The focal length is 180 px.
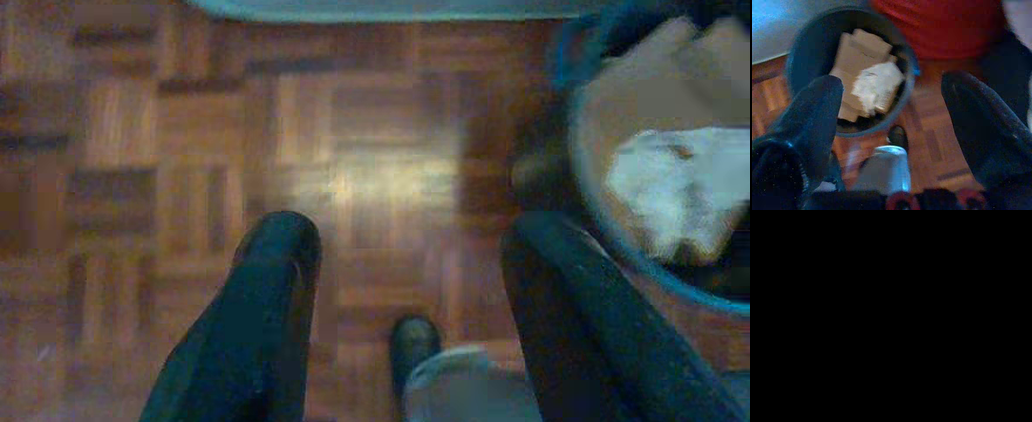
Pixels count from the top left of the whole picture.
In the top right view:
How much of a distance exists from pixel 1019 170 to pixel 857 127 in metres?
0.406

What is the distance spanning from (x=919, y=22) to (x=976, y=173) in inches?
14.52

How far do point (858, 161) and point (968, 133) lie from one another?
63.7 cm

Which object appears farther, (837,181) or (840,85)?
(837,181)

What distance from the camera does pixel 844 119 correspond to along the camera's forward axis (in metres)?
0.464

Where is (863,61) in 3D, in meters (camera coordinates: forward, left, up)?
(0.499, 0.078, 0.118)

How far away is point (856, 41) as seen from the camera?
0.467 metres

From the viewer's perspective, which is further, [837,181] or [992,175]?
[837,181]

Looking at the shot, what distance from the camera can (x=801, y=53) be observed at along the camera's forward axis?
0.392 metres

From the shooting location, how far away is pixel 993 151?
6.2 centimetres

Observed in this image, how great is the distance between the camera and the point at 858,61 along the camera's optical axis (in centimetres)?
50.3

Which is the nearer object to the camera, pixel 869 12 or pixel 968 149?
pixel 968 149

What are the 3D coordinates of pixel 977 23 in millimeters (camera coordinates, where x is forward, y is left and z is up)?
(393, -194, 179)

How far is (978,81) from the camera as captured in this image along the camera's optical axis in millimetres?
75

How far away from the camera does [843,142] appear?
665mm

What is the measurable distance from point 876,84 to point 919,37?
0.165 m

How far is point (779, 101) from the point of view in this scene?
0.699 meters
